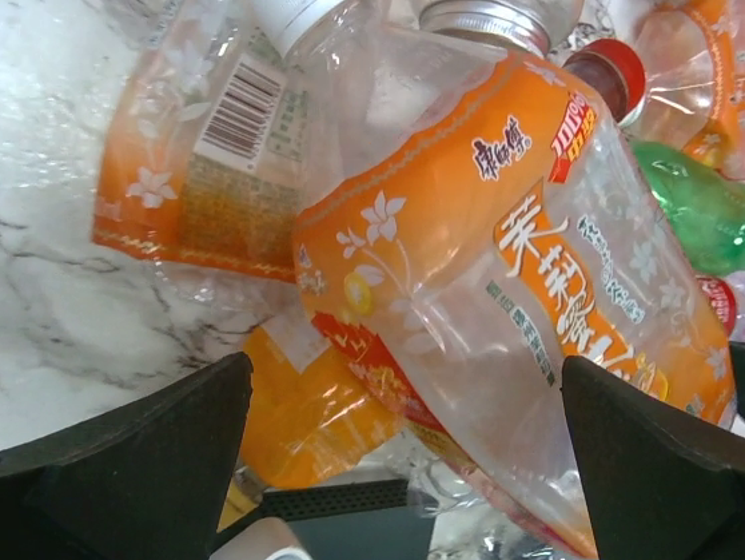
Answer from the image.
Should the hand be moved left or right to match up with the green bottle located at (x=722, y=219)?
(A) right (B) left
A
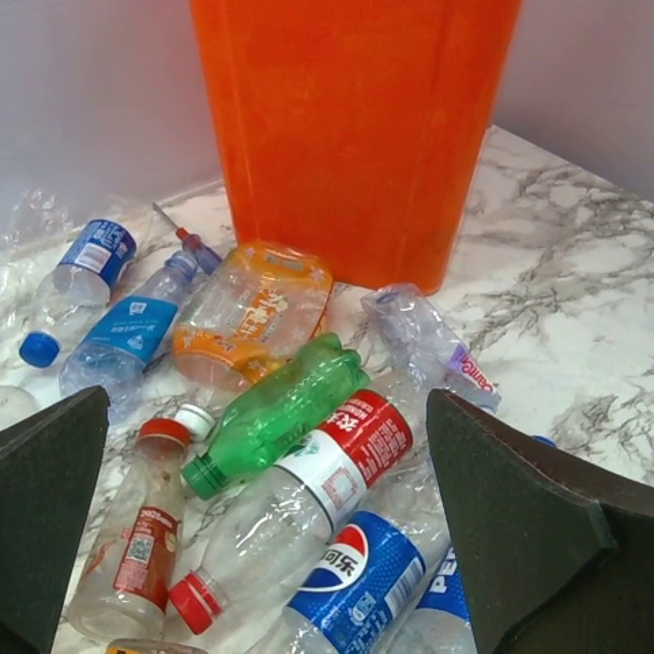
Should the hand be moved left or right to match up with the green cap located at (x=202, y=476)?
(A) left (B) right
A
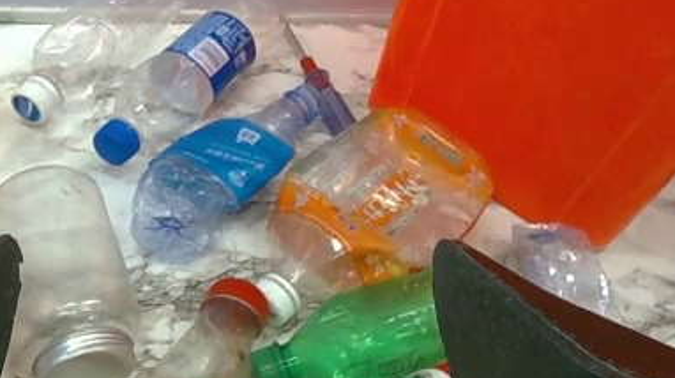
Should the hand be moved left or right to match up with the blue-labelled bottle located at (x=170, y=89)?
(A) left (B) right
A
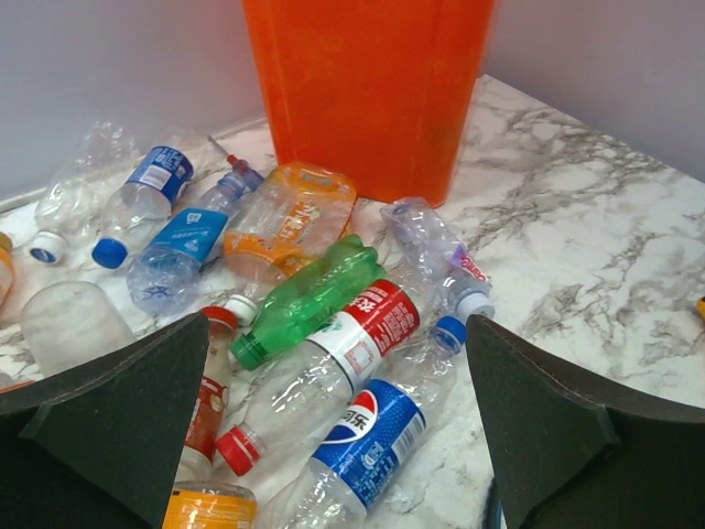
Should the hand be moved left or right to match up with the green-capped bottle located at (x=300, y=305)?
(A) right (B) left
B
